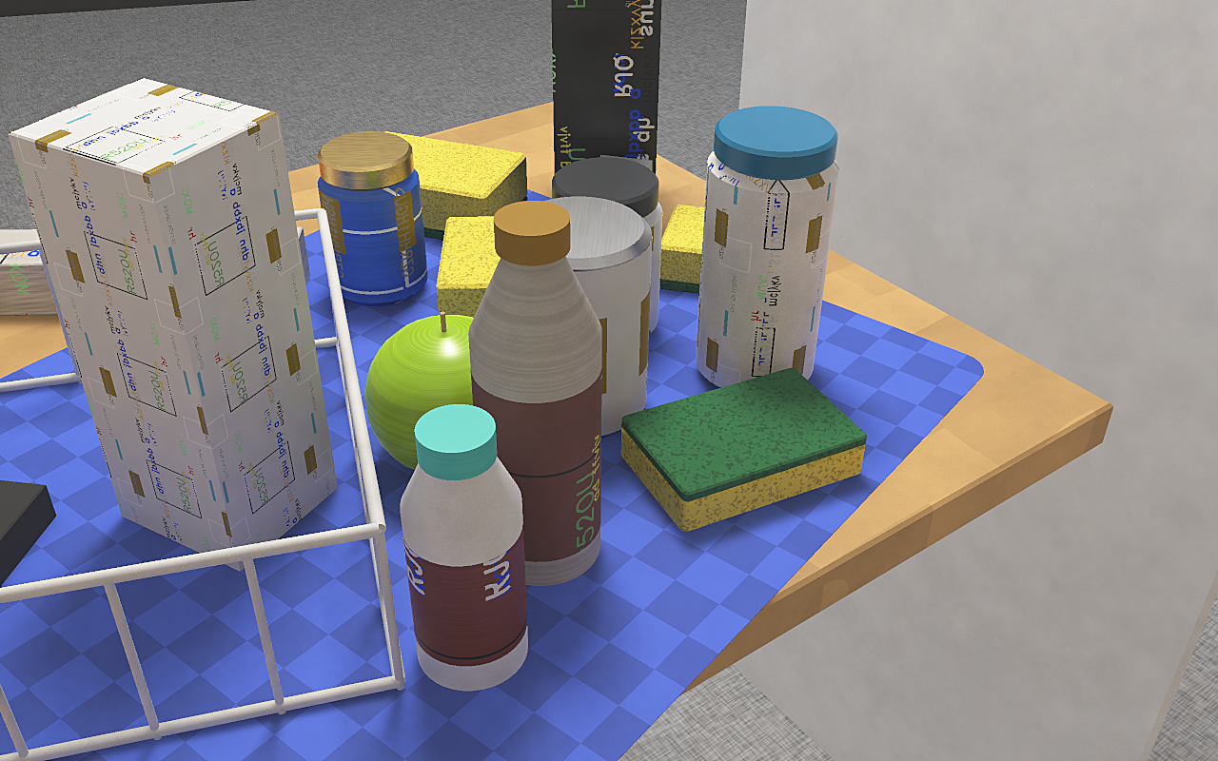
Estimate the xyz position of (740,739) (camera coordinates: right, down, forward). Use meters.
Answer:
(0.161, 0.438, 1.455)

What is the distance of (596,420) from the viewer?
509 mm

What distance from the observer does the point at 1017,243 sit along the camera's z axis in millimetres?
954

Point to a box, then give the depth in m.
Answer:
(185, 308), 0.469 m

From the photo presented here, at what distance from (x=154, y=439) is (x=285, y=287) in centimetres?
8.9

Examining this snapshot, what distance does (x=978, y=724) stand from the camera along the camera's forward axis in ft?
3.915

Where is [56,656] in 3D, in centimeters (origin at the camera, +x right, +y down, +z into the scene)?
(-23.4, 11.7, 50.6)

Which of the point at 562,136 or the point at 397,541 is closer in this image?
the point at 397,541

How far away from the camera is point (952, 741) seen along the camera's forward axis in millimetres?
1236

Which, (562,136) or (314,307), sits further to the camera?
(562,136)

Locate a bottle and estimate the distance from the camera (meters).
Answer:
(464,553), 0.449 meters

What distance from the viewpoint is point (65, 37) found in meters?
3.487

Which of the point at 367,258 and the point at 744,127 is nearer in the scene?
the point at 744,127

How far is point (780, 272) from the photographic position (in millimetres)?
612

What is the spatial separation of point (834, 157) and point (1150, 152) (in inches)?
14.18

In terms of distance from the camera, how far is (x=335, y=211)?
70.1cm

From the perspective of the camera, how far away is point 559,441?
1.632ft

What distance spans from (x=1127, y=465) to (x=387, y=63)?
2779mm

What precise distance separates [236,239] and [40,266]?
0.962 ft
